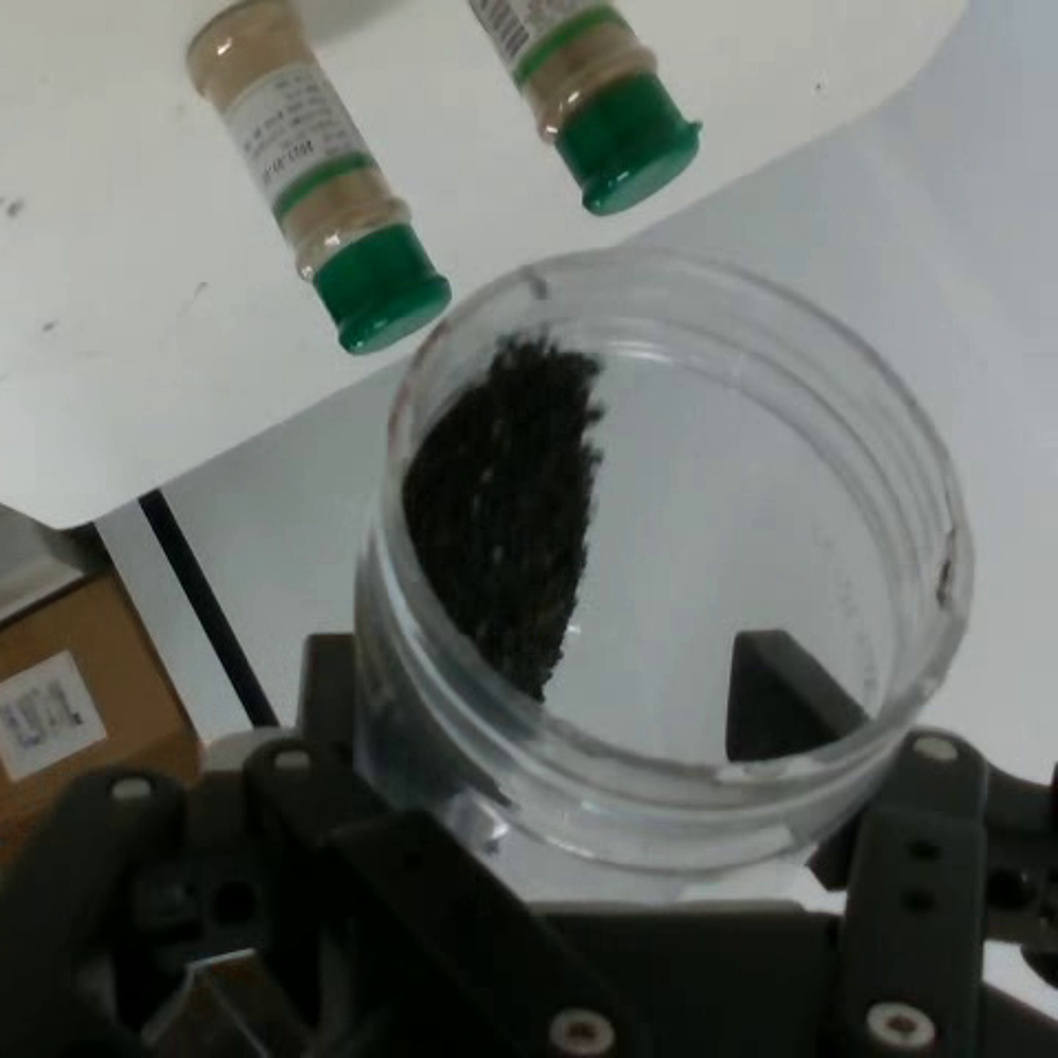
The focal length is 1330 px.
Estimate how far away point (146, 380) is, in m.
0.628
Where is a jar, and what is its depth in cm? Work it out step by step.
Pixel: (252, 65)
Endpoints: (266, 200), (366, 144)
Size in the image = sqrt((366 - 266)^2 + (200 - 144)^2) = 115 px
Actual size: about 3.3 cm
Distance from the camera = focal length * actual size / size in the image = 1330 * 3.3 / 115 = 38.2 cm
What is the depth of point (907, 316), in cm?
101.3
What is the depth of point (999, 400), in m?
1.002
